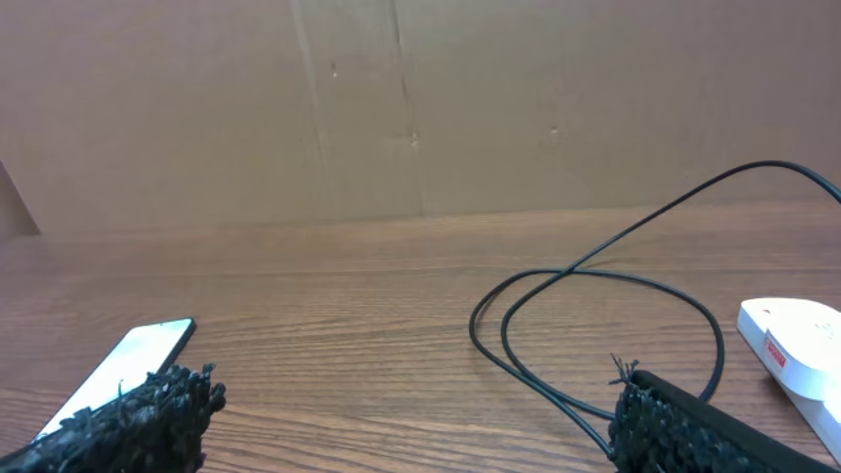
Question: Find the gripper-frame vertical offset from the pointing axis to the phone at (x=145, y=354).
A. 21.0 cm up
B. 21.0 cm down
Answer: B. 21.0 cm down

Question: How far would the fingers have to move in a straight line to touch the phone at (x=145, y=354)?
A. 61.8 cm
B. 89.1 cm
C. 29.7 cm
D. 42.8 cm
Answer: D. 42.8 cm

